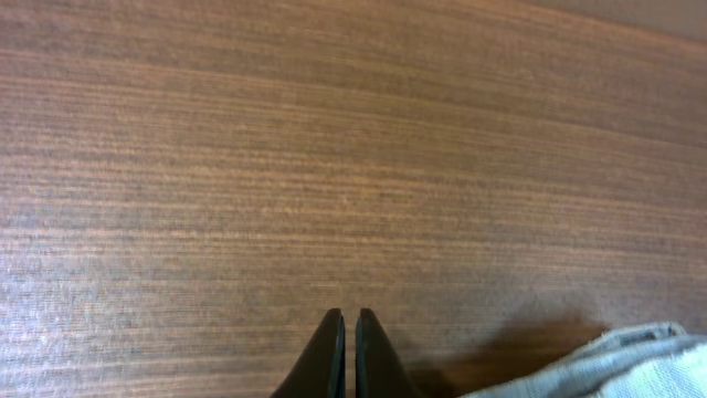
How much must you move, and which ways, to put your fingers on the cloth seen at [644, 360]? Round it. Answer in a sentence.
Getting the fingertips onto the cloth seen at [644, 360] requires moving 12 cm to the right, 5 cm down and 3 cm forward.

